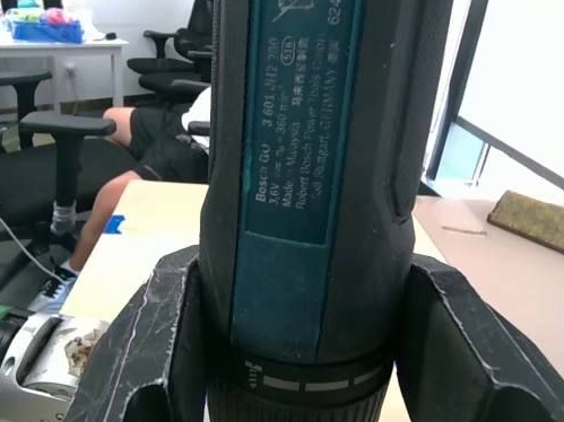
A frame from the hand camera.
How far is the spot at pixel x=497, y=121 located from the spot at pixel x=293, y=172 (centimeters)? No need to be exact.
~138 centimeters

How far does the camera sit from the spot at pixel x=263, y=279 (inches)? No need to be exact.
~3 inches

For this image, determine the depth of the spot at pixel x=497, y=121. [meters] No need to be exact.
~1.28 meters

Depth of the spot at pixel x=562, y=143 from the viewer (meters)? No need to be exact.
~1.01 meters

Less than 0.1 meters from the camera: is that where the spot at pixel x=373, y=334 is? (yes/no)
yes

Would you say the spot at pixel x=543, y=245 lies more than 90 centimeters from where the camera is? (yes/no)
no

